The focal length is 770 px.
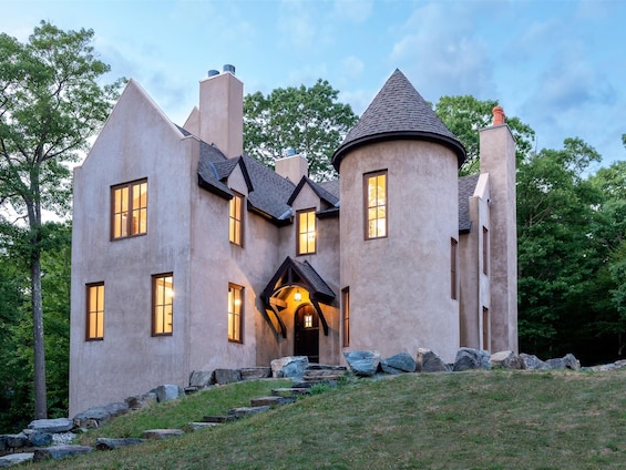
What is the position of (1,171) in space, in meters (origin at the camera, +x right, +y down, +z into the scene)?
(-12.42, -2.54, 30.39)

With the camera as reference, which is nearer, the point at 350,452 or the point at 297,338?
the point at 350,452

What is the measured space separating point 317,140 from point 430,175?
25717mm

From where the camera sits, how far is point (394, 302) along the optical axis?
829 inches

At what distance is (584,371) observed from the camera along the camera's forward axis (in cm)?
1688

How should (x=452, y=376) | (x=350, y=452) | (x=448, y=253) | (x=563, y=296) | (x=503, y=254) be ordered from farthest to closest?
1. (x=563, y=296)
2. (x=503, y=254)
3. (x=448, y=253)
4. (x=452, y=376)
5. (x=350, y=452)

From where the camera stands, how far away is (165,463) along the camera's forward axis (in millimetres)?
11828

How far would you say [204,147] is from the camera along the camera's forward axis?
2441cm

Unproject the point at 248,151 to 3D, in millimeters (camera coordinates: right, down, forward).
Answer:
(-3941, -5130, 46999)

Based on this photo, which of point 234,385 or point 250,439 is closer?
point 250,439

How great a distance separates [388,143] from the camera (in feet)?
71.8

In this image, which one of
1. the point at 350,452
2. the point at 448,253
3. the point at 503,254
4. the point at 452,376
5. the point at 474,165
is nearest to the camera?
the point at 350,452

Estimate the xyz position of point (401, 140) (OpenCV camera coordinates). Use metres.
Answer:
(2.51, -2.69, 21.81)

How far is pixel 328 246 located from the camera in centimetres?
2461

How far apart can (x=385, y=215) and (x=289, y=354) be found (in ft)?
19.9

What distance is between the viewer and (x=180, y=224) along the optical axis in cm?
2139

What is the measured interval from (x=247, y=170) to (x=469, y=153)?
19675 millimetres

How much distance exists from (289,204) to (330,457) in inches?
600

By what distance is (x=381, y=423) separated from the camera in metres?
12.8

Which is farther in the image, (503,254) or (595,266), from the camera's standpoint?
(595,266)

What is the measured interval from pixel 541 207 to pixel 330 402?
25585mm

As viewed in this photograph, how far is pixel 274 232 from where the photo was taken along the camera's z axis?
84.6 ft

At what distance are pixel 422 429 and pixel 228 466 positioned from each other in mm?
3167
